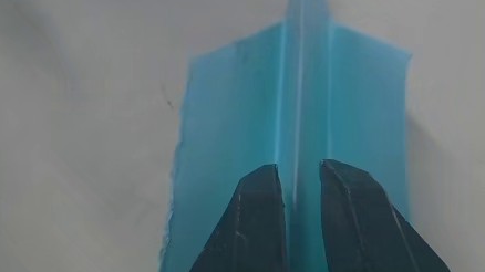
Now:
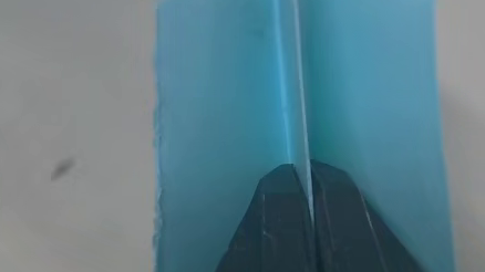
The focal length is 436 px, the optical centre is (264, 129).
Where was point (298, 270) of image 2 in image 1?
on the gripper
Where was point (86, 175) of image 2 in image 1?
hidden
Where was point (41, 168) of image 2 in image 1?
hidden
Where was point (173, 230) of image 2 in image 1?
moved
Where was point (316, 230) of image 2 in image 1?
on the gripper
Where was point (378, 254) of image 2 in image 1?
on the gripper
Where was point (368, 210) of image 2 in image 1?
on the gripper
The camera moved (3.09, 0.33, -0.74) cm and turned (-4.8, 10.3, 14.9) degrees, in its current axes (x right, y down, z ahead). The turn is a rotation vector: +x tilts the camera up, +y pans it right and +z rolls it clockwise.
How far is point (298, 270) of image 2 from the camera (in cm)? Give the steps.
Match in image 1: it moves with the camera, so can't triangulate
Depth by eye ≈ 6.3 cm
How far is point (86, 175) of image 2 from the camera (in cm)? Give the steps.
Match in image 1: hidden, so can't triangulate
Depth by eye ≈ 15.1 cm
